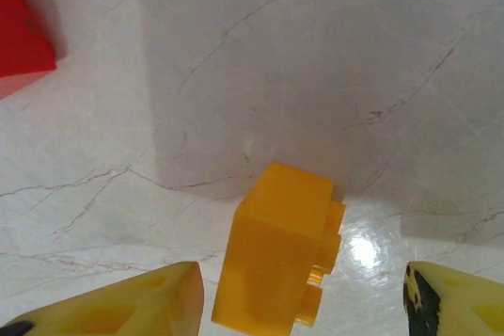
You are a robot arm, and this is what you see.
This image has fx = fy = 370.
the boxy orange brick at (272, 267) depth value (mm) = 79
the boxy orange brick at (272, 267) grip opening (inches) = 0.9
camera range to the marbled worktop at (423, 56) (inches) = 3.6
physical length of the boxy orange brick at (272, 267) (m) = 0.043
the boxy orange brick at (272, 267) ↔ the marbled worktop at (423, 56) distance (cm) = 6.1
